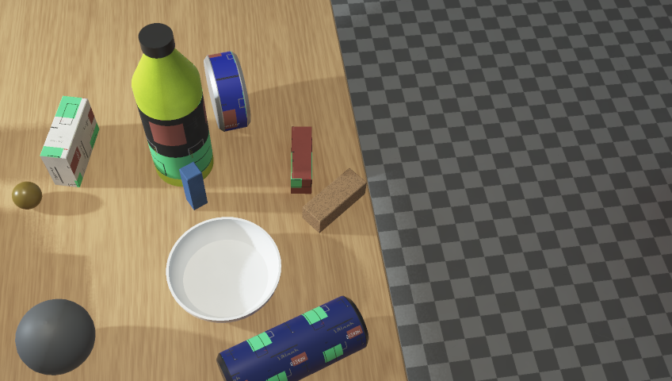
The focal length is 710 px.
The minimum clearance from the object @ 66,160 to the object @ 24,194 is 16 mm.
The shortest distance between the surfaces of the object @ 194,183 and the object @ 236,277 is 32 mm.
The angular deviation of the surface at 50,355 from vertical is 40 degrees.
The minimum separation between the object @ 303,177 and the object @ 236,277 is 64 mm.
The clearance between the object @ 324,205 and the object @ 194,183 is 103 mm.
